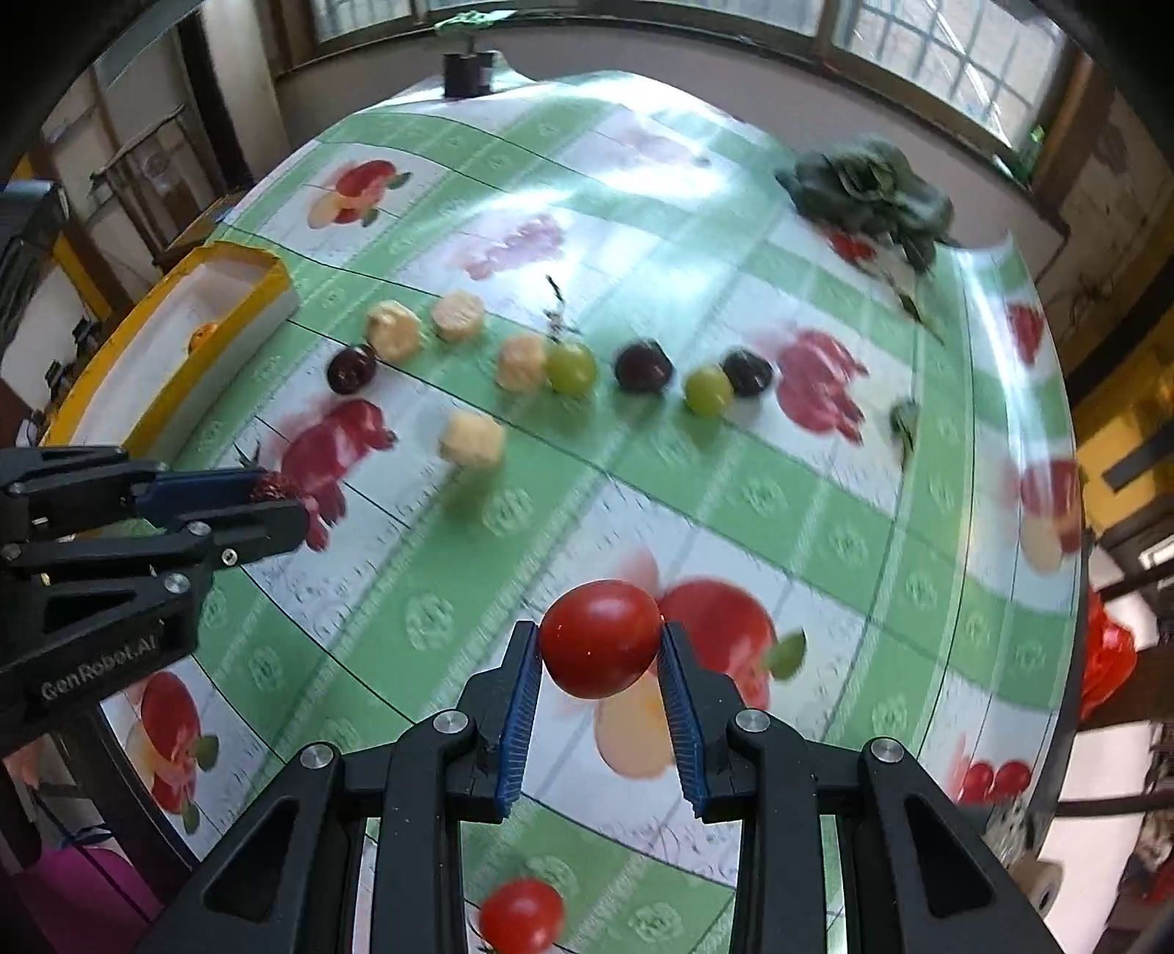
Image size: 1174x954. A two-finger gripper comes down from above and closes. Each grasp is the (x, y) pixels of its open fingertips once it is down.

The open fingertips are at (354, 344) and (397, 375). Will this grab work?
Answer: Yes

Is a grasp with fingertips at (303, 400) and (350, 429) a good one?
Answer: No

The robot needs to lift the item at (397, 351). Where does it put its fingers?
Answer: [[359, 335], [412, 368]]

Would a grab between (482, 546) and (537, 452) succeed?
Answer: No

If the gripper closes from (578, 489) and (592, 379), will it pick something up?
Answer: No

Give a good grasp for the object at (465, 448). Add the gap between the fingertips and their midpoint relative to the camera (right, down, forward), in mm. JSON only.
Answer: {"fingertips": [[456, 513], [486, 397]], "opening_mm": 62, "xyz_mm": [-54, -32, 199]}

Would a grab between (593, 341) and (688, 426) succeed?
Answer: Yes

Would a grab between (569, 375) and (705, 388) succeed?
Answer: No

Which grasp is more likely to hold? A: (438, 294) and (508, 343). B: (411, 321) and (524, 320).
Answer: A

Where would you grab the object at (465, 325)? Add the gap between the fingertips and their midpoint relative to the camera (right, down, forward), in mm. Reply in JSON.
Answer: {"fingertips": [[433, 297], [495, 352]], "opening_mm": 68, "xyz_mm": [-74, -113, 234]}

